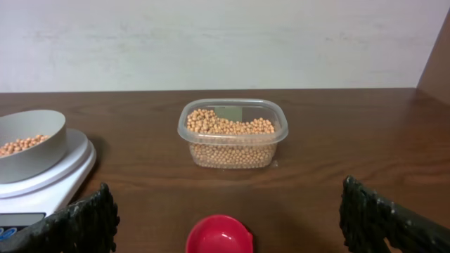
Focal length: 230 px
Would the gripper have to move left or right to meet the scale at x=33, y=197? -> left
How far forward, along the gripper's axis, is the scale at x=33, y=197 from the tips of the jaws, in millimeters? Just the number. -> 143
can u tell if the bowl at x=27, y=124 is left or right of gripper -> left
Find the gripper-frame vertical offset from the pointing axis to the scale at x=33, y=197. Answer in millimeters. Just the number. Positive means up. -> -125
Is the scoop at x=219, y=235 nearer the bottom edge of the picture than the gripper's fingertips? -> yes
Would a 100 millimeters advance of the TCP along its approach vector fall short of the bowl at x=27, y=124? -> yes
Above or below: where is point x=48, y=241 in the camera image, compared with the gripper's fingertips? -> below
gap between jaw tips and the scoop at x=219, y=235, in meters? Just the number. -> 0.161
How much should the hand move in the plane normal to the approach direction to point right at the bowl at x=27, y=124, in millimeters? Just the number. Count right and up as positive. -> (-293, -66)
